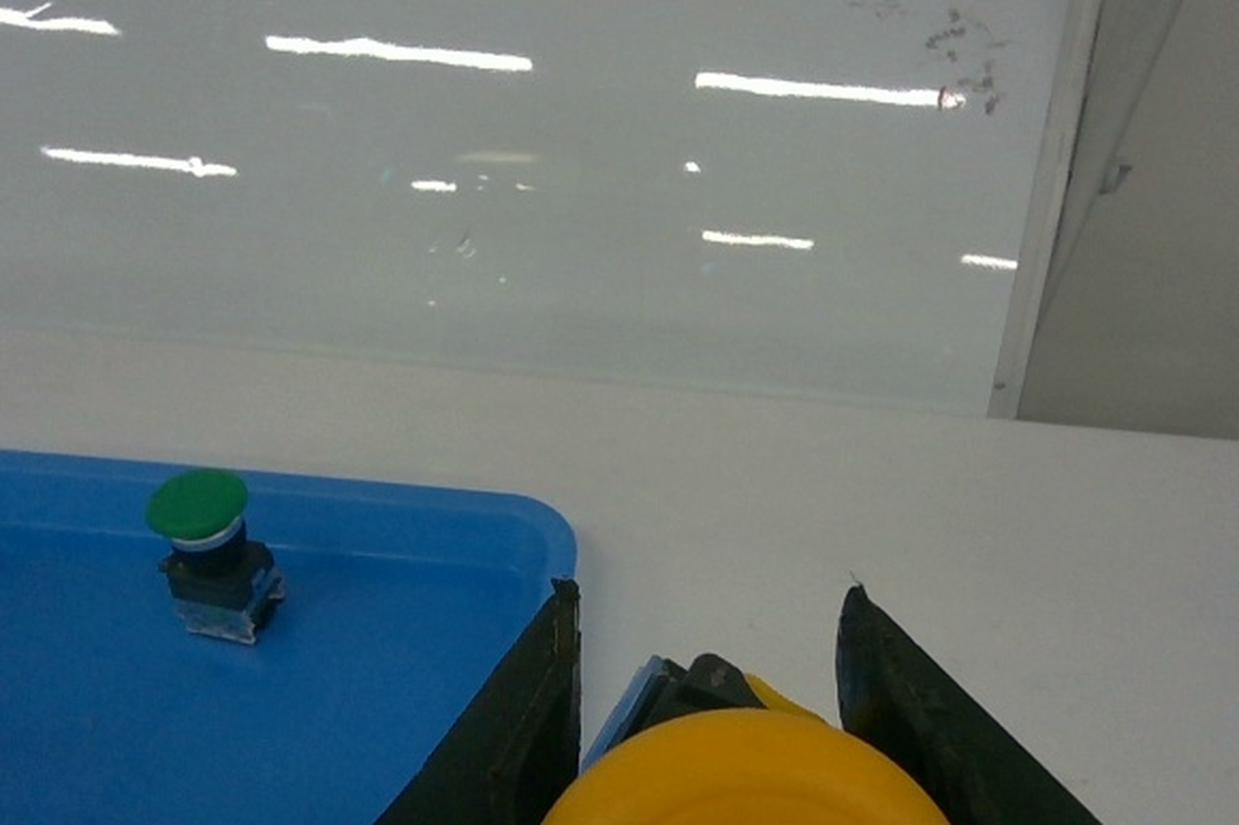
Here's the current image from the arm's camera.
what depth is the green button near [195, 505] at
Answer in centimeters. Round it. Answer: Close to 34cm.
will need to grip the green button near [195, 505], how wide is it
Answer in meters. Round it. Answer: Probably around 0.04m.
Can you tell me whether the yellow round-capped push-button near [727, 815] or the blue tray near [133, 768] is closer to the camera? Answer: The yellow round-capped push-button is nearer the lens.
